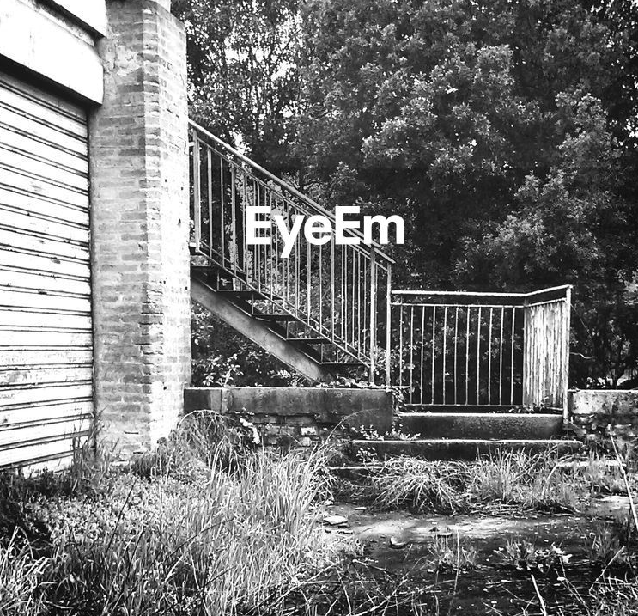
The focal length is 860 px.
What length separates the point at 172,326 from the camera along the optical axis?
7352 millimetres

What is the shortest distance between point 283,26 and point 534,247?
1061 cm

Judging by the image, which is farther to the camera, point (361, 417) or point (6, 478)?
point (361, 417)

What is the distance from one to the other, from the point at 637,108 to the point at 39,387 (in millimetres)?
15259

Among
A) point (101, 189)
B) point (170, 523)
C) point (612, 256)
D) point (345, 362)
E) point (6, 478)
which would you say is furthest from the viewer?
point (612, 256)

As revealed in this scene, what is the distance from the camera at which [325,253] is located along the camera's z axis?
1394 centimetres

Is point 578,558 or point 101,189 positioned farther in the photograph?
point 101,189

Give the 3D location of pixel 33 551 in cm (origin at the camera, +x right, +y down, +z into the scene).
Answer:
(-139, 118, 446)

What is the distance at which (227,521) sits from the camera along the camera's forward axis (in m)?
4.60

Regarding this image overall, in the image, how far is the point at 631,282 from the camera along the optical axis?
1812 cm

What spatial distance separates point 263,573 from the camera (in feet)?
14.0

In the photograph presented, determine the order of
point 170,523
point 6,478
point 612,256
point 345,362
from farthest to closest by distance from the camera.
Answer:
1. point 612,256
2. point 345,362
3. point 6,478
4. point 170,523

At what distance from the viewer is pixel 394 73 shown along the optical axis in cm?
1587

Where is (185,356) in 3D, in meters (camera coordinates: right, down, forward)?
(-1.18, 0.42, 7.78)

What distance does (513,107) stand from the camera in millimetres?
15705

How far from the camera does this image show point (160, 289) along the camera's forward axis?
708cm

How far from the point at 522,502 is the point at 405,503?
0.89 m

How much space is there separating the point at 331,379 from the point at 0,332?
3.83 m

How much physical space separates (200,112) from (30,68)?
626 inches

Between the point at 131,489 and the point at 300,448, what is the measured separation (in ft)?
8.32

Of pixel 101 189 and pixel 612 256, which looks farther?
pixel 612 256

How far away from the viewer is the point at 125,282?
23.1 feet

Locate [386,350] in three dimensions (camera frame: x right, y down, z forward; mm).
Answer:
(682, 412, 8648)
